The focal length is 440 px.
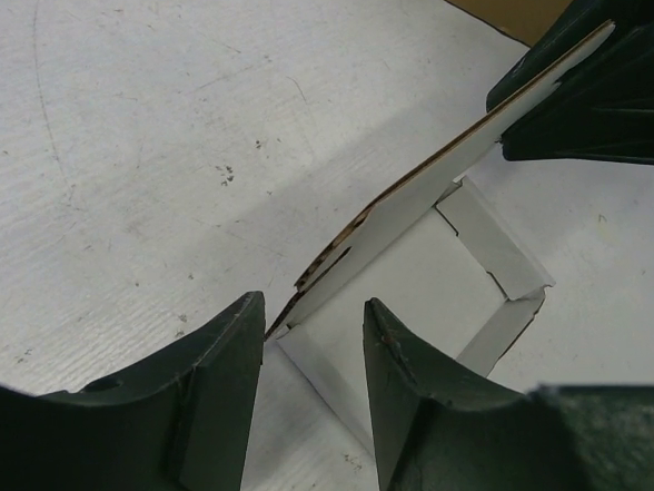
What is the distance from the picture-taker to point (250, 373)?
12.2 cm

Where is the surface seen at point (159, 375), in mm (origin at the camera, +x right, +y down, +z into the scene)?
(-31, 24, 79)

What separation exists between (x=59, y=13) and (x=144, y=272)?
14.1 centimetres

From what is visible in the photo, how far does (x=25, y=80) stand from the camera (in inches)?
8.05

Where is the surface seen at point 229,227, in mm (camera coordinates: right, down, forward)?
(-48, -9, 216)

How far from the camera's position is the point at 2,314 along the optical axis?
0.172 m

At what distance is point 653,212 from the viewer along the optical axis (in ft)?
1.102

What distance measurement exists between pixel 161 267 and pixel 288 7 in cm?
18.3

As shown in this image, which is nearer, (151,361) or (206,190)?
(151,361)

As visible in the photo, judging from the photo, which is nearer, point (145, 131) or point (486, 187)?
point (145, 131)

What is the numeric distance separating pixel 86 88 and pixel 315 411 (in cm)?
19.1

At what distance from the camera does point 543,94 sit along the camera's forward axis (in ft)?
0.588

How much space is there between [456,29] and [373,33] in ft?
0.243

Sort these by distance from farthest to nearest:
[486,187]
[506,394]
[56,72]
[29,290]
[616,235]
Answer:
1. [616,235]
2. [486,187]
3. [56,72]
4. [29,290]
5. [506,394]

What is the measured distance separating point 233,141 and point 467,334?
0.543 ft

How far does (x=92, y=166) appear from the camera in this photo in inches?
7.98

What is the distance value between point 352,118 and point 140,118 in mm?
118

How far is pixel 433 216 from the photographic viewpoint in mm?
261

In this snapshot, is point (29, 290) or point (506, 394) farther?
point (29, 290)

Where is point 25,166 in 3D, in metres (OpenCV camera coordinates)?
(-0.134, -0.035, 0.193)

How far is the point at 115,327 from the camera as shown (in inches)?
7.26

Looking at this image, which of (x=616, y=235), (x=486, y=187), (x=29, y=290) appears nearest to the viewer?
(x=29, y=290)

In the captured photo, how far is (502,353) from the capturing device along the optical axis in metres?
0.243
